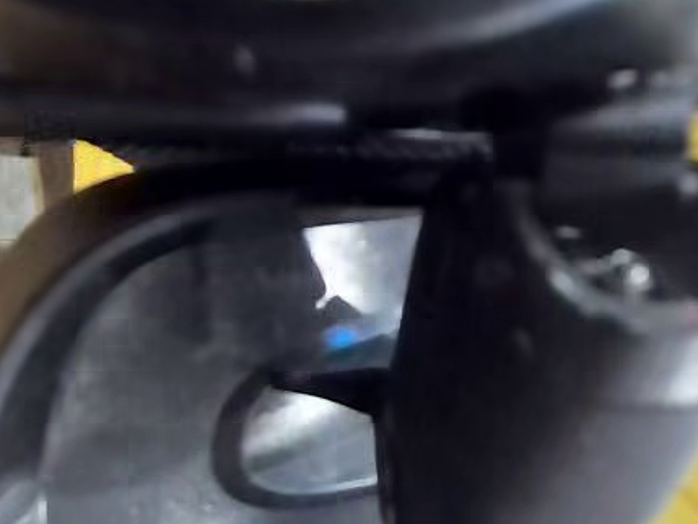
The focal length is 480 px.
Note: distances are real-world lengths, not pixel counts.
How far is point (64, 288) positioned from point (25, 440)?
27mm

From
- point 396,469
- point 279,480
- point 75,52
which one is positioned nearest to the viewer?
point 75,52

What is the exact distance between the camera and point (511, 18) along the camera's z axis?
0.05 meters

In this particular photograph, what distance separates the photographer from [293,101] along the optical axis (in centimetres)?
5.3

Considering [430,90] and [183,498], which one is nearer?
[430,90]

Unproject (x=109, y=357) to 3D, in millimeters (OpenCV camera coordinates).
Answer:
(-40, 16, 79)

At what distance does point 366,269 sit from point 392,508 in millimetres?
39

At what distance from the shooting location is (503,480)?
5.7cm

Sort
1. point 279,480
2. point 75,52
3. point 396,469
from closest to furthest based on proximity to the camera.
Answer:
point 75,52 < point 396,469 < point 279,480

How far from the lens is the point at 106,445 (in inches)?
3.29

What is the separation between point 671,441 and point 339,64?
0.05 metres

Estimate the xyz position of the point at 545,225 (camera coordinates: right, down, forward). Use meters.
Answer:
(0.019, -0.004, 0.051)

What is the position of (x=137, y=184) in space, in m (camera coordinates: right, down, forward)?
(-0.033, -0.012, 0.074)

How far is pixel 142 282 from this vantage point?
0.08m

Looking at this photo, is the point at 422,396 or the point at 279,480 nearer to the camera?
the point at 422,396

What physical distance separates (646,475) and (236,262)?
6.1 cm

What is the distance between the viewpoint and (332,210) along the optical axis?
8.0 centimetres

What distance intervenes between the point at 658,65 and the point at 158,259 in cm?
7.0

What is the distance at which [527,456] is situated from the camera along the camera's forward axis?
54mm

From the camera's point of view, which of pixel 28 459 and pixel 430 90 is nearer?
pixel 430 90

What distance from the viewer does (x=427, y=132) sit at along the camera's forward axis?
62 mm

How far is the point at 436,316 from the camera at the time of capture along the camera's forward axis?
61mm
